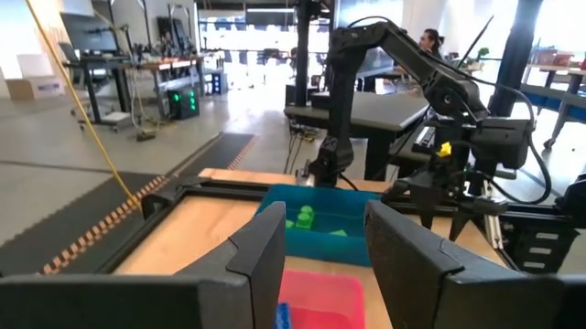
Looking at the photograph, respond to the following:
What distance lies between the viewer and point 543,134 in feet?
13.310

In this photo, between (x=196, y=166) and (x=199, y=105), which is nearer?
(x=196, y=166)

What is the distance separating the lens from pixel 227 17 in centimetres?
509.7

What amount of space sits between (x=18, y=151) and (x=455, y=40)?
6284 mm

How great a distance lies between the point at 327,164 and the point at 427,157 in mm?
379

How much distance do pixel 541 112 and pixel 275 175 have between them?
5.279m

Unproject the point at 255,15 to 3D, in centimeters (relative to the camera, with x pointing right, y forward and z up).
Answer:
(-69.4, 507.1, 261.1)

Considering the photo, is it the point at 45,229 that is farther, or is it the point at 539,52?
the point at 539,52

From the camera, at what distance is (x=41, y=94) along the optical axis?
16.721 ft

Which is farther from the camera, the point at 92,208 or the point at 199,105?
the point at 199,105

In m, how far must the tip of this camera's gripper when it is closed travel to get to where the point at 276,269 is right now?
0.029

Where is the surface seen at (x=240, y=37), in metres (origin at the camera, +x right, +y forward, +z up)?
(-0.965, 5.179, 2.277)

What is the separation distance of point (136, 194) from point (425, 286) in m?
2.738

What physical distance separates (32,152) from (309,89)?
3521mm

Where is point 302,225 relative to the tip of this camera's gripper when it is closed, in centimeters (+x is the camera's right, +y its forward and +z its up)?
(0.5, 52.2, -10.4)

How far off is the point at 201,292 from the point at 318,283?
1.454 feet

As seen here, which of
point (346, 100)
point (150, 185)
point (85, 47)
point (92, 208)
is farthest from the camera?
point (85, 47)

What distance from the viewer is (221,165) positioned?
302.8cm

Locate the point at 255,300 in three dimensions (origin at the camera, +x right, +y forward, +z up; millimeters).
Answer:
(-9, 66, -30)

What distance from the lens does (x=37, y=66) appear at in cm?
504.0

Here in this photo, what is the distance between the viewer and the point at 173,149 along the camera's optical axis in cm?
342.8

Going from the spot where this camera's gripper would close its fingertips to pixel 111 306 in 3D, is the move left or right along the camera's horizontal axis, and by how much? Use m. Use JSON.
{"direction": "left", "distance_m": 0.033}

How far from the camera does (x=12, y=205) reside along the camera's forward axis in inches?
87.62

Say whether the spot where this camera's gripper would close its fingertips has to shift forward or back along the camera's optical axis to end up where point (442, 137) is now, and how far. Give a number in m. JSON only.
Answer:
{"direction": "forward", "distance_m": 0.388}

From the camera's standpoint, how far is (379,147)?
1.007 metres

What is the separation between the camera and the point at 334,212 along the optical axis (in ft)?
2.329

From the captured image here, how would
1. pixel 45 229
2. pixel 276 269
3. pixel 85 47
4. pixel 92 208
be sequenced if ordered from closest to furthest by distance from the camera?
pixel 276 269
pixel 45 229
pixel 92 208
pixel 85 47
